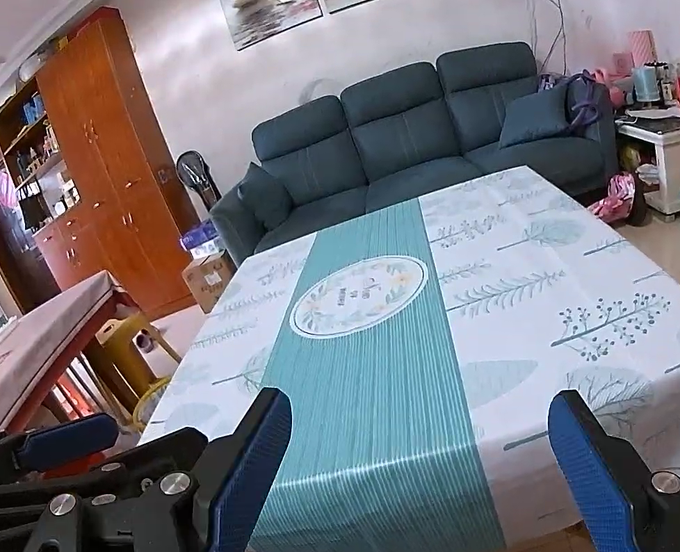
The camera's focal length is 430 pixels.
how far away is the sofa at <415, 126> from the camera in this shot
~2.43m.

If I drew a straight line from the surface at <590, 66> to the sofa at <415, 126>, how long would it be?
~1.37m.

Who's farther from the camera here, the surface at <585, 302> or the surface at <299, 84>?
The surface at <299, 84>.

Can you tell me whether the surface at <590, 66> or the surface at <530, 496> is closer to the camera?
The surface at <530, 496>.

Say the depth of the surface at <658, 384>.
~0.27m.

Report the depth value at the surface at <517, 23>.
~2.30m.

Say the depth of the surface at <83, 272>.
~3.07m.

